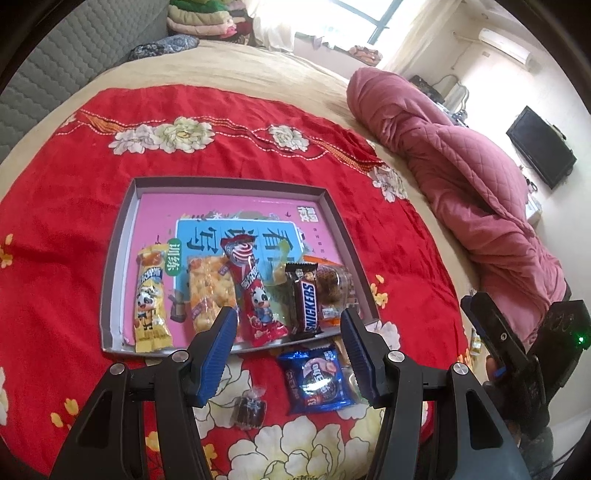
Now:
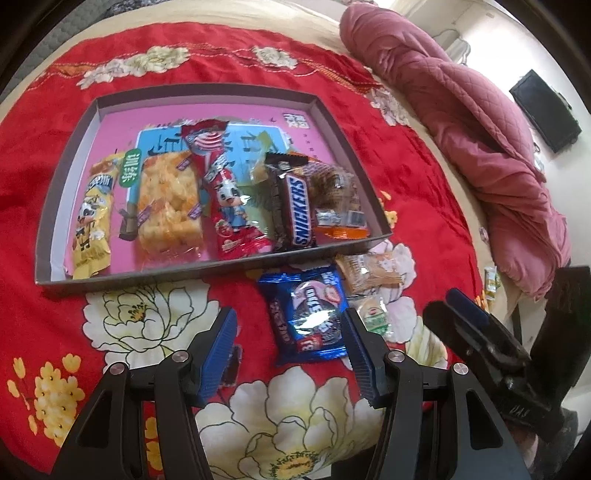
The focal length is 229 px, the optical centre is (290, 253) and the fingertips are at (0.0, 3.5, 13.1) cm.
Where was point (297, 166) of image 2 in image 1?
[309, 272]
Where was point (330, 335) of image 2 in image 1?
[328, 395]
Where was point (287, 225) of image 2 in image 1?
[300, 319]
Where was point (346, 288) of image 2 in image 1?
[341, 361]
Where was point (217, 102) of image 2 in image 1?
[241, 195]
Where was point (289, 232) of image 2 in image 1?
[301, 323]
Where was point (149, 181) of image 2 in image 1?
[197, 282]
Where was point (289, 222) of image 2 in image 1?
[302, 316]
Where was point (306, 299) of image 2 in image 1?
[312, 371]
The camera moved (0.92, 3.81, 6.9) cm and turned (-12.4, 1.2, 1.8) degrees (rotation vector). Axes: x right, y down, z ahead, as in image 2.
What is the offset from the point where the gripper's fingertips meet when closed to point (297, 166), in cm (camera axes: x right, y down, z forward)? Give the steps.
Same point in image 1: (309, 272)
Lens distortion: too large to triangulate
Depth ≈ 18.0 cm
Right of the camera ≈ 0.6 cm
Down from the camera ≈ -7.2 cm
From the fingertips = (right, down, depth) − fingertips = (0.6, -7.2, 18.0) − (0.0, 3.5, 13.1) = (0.6, -10.7, 4.9) cm
If I closed now, would that point be between the fingertips? no
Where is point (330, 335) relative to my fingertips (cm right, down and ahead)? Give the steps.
Same point in image 1: (328, 395)
Lens distortion: too large to triangulate
Depth ≈ 15.9 cm
Right of the camera ≈ 2.9 cm
Down from the camera ≈ 6.1 cm
From the fingertips = (right, down, depth) − fingertips = (2.9, 6.1, 15.9) − (0.0, 3.5, 13.1) = (2.9, 2.6, 2.8) cm
If I closed now, would that point be between the fingertips? no
